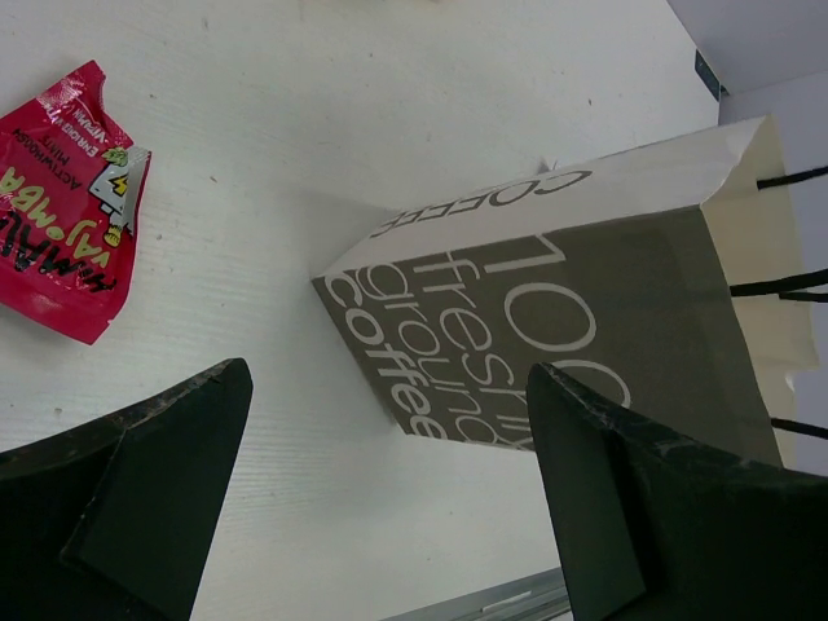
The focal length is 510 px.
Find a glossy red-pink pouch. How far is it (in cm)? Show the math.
Location: (73, 171)
Opposite edges: (75, 70), (75, 338)
Size in the image = 338 − 70 = 268 px
Actual size ≈ 11.5 cm
Distance = focal length × actual size / size in the image = 510 × 11.5 / 268 = 21.9 cm
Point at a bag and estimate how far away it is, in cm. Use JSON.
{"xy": [597, 268], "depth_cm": 18.2}
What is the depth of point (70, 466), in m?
0.07
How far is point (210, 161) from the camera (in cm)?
27.2
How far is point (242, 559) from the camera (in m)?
0.29
